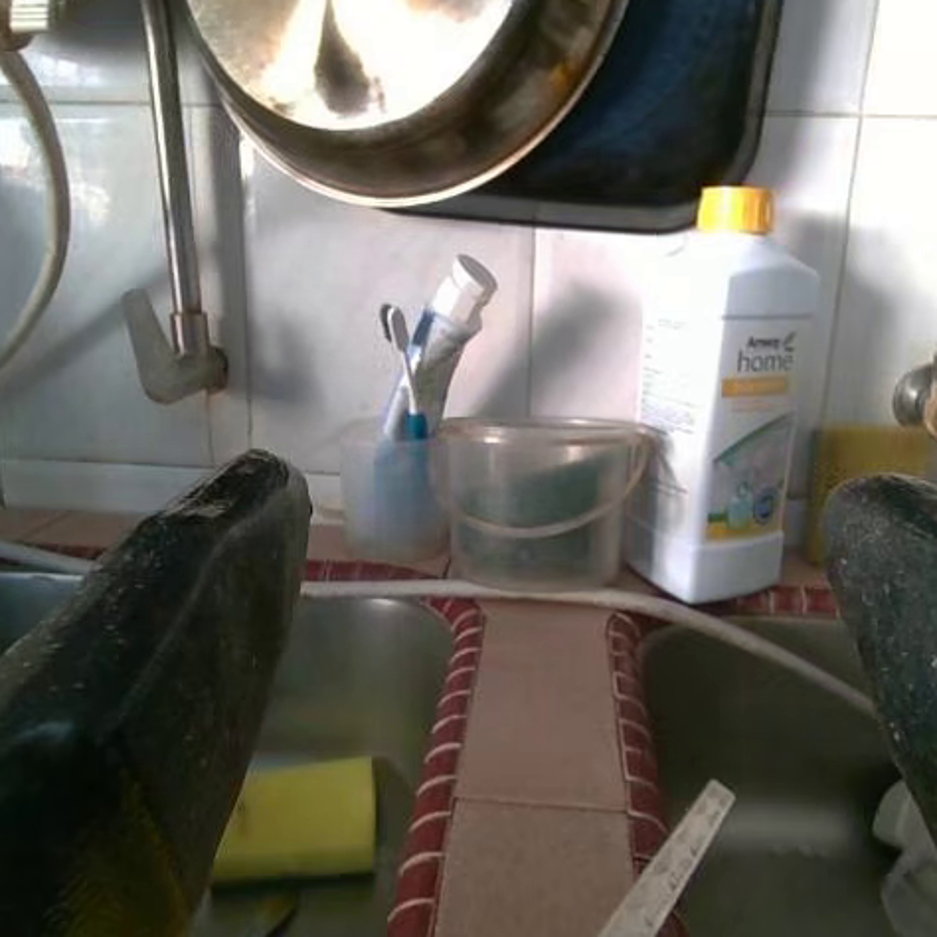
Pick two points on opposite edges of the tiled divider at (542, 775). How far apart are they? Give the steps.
Physical size ≈ 6.3 cm
Edges: (458, 767), (623, 783)
Apparent size = √((623 - 458)² + (783 - 767)²) = 166 px
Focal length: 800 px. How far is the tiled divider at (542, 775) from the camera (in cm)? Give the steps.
Distance = focal length × physical size / apparent size = 800 × 6.3 / 166 = 30.4 cm
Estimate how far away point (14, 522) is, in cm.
53.5
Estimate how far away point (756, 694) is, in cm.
45.2
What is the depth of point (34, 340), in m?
0.536
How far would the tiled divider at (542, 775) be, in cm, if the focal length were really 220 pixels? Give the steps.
Distance = focal length × physical size / apparent size = 220 × 6.3 / 166 = 8.3 cm
